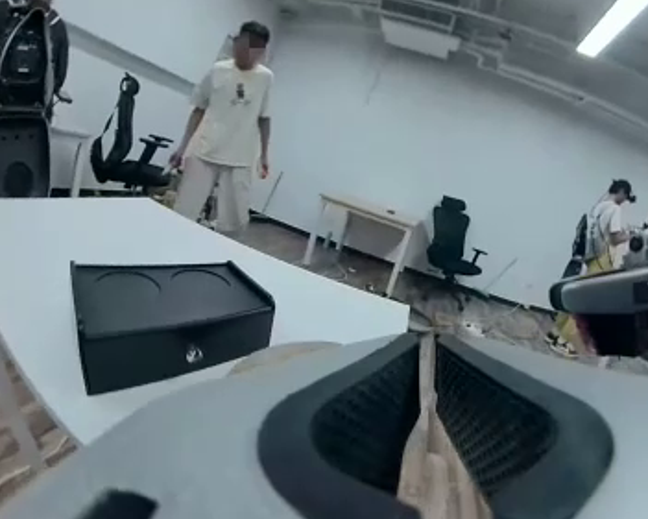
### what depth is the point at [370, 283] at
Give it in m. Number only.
2.95

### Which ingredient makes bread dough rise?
Yeast

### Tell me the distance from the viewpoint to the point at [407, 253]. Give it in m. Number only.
3.50

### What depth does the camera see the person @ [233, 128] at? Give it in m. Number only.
1.69

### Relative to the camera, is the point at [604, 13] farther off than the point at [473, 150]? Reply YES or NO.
NO.

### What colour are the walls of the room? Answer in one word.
White

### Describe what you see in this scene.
A wide-angle view shows a bright room with white walls, exposed ceiling pipes and several desks and office chairs. A black container sits on a white table in the foreground, next to a gripper with dark mesh pads. A couple of people are standing further back in the room.

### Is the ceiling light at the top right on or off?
The ceiling light is on.

